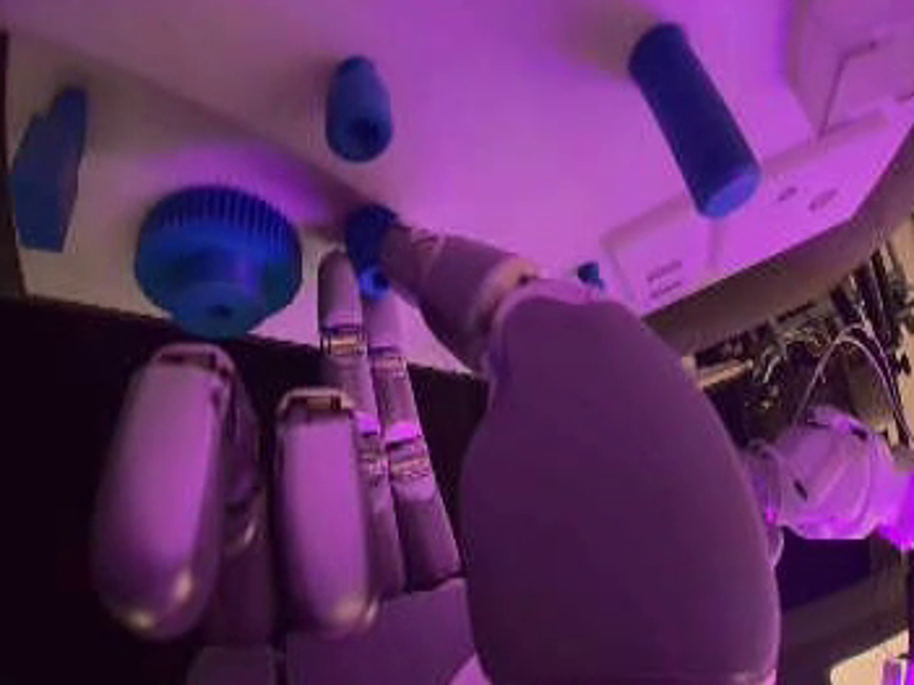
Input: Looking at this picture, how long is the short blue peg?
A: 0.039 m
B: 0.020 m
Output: B
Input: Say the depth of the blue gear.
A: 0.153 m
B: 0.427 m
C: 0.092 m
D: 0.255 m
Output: C
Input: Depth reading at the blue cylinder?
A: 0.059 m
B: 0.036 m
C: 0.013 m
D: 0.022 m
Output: A
